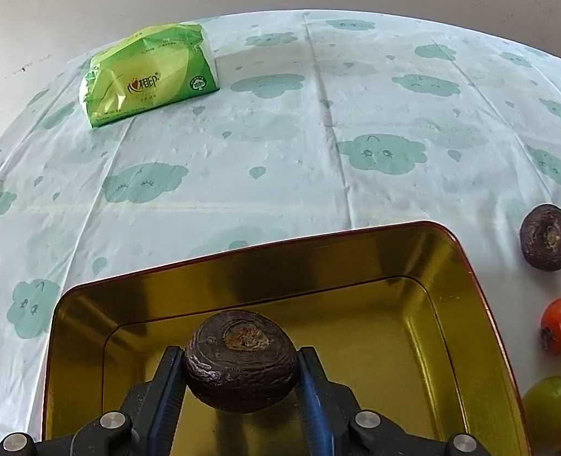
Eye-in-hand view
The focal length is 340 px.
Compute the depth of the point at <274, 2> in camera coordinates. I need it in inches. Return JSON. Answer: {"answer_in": 24.8}
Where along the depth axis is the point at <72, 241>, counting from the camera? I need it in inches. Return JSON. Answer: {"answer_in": 8.2}
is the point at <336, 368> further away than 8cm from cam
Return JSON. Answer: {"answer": true}
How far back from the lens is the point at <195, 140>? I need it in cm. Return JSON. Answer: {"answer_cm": 25.9}
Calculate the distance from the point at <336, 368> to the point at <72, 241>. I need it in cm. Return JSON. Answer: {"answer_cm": 19.5}
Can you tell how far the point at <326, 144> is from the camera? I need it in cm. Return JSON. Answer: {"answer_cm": 24.1}
